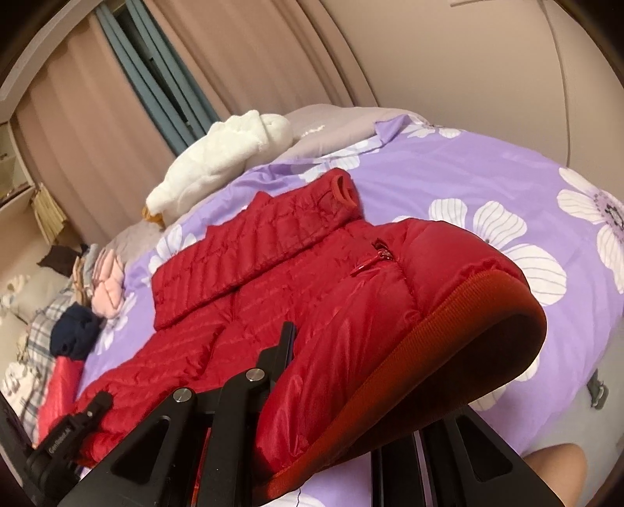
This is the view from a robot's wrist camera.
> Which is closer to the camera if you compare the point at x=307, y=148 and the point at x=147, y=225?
the point at x=307, y=148
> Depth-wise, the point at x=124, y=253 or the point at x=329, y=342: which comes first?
the point at x=329, y=342
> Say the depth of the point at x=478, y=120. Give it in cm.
approx. 63.2 cm
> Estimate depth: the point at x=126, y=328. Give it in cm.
approx. 50.0 cm
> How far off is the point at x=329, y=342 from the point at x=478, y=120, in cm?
approx. 104.0 cm
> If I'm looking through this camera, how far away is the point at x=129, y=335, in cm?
approx. 46.0 cm
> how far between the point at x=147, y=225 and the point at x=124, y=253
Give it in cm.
approx. 21.5 cm
